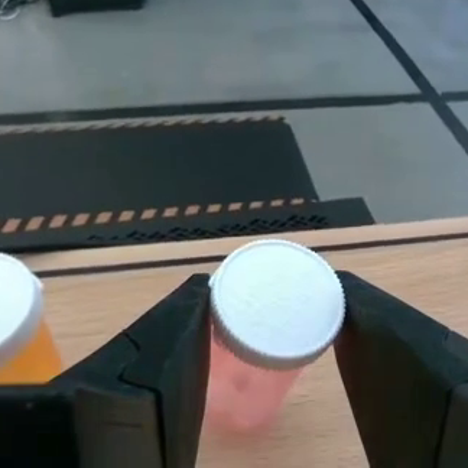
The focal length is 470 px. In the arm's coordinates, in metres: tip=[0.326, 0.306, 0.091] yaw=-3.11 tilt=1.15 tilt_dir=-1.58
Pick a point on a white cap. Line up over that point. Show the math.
White cap: at (275, 286)
Spot straight below the gripper: (270, 294)
Gap right in the picture ≈ -0.002 m
Gap up in the picture ≈ -0.012 m
Picture right, in the arm's axes = (cos(yaw), sin(yaw)) = (cos(-3.11), sin(-3.11)) = (-1.000, -0.032)
Picture up, in the arm's axes = (-sin(yaw), cos(yaw)) = (0.032, -1.000)
Move = gap right × picture right + gap up × picture up = -0.002 × (-1.000, -0.032) + (-0.012) × (0.032, -1.000) = (0.002, 0.012) m
Target = tip + move = (0.326, 0.306) + (0.002, 0.012) = (0.328, 0.318) m
Length of the move = √(0.002² + 0.012²) = 0.012 m
Lined up before moving (within 0.02 m)? 0.012 < 0.02, so yes
